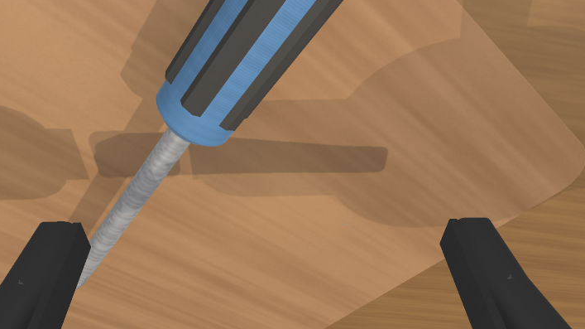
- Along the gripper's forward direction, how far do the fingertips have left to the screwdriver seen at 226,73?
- Looking down the gripper's axis, the fingertips are behind the screwdriver seen at 226,73 by 0.6 centimeters.
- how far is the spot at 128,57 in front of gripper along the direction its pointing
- The axial distance from the jaws to the spot at 128,57 is 2.8 centimeters.
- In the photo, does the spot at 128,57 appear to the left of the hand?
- Yep
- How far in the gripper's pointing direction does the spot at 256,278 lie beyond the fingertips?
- Along the tool axis, the spot at 256,278 sits beyond the tool tip by 2.7 centimeters.
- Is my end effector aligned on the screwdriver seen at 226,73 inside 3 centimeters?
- Nope
